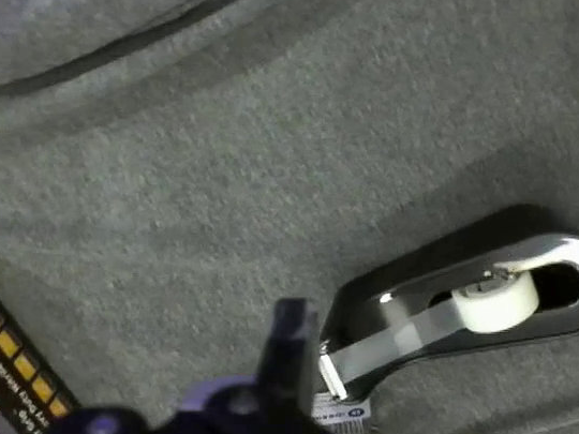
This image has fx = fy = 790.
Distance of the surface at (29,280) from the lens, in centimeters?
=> about 47.9 centimeters
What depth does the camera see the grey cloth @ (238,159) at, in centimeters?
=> about 44.4 centimeters
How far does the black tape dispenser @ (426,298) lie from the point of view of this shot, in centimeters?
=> about 40.8 centimeters
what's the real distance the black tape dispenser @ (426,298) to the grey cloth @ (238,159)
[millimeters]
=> about 129 millimeters
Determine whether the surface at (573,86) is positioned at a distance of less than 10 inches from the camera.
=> no
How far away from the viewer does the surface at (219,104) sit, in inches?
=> about 17.1 inches
